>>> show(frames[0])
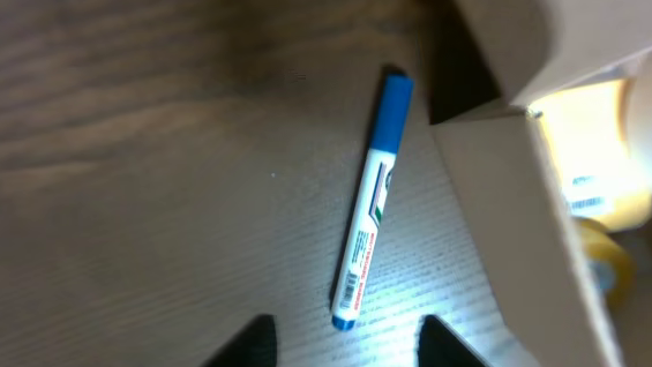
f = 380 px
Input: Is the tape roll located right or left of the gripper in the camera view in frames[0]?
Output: right
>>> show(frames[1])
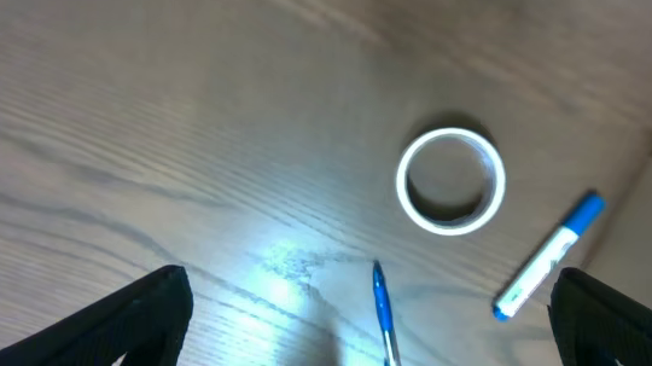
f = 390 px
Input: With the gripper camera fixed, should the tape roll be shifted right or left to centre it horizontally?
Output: left
